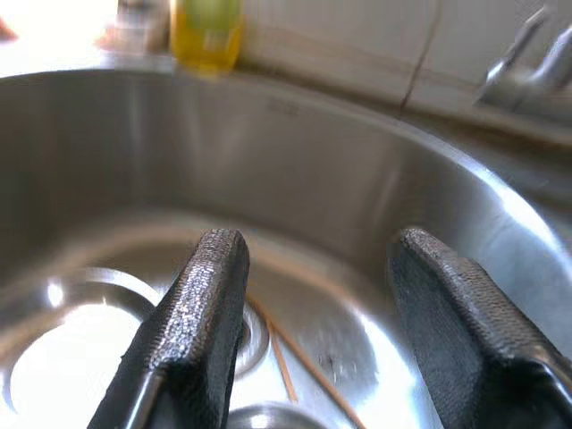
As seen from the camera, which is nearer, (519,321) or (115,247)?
(519,321)

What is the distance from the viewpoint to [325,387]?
33.9 cm

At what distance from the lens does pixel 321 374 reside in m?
0.348

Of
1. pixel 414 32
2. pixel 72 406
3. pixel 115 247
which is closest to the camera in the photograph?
pixel 72 406

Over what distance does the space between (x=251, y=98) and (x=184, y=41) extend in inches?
3.22

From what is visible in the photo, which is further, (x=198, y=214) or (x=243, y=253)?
(x=198, y=214)

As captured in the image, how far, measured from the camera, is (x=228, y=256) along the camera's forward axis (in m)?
0.079

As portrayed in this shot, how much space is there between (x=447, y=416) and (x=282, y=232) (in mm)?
369

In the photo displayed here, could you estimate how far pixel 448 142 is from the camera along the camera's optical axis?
0.327 meters

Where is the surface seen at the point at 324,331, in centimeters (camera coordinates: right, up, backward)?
(4.0, -12.9, -38.3)

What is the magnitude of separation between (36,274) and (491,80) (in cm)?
42.5

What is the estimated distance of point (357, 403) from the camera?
330 mm

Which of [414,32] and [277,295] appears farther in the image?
[277,295]

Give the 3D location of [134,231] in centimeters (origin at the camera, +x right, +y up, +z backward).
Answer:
(-17.5, -2.5, -41.5)

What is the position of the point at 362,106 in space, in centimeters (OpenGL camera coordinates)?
(7.5, 10.2, -35.9)

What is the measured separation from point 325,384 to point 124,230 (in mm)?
271

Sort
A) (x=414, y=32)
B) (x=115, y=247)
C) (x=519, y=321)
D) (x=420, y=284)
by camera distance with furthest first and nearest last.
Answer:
1. (x=115, y=247)
2. (x=414, y=32)
3. (x=420, y=284)
4. (x=519, y=321)

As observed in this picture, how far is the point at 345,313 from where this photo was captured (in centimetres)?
39.6

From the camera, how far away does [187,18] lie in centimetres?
33.1

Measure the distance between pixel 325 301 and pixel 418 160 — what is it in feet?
0.603

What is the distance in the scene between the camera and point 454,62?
0.348 meters

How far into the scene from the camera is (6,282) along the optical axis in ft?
1.082

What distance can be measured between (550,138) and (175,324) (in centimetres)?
42.1
